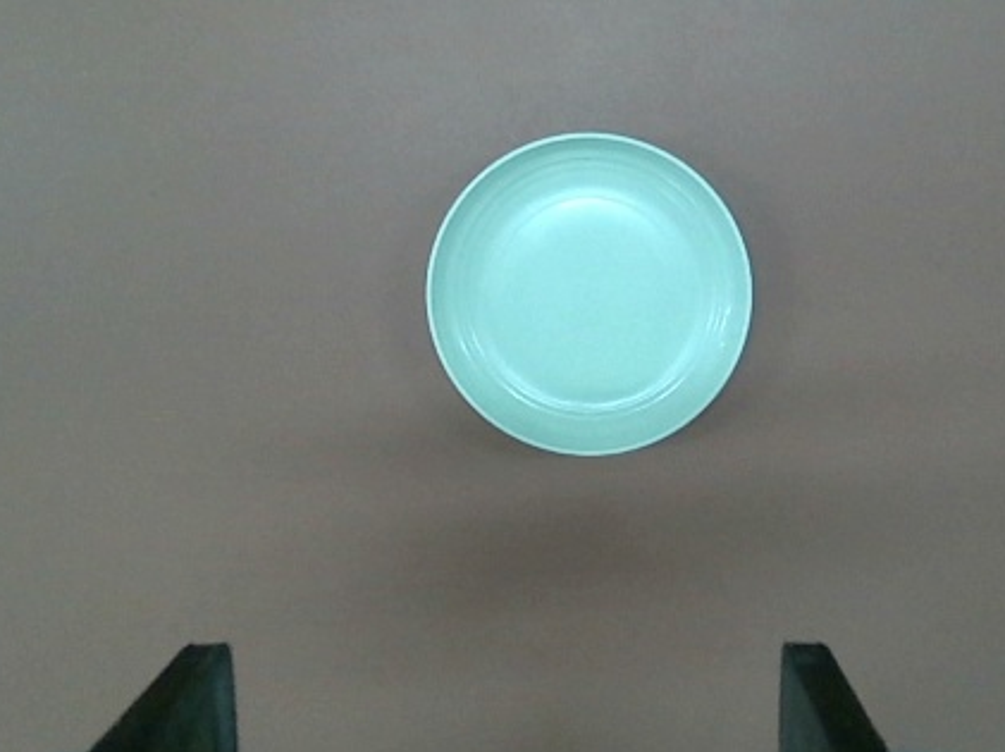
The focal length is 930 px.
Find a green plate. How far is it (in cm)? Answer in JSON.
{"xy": [590, 273], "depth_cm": 58.2}
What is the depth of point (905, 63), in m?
0.564
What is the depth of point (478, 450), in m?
0.602
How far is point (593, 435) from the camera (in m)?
0.579
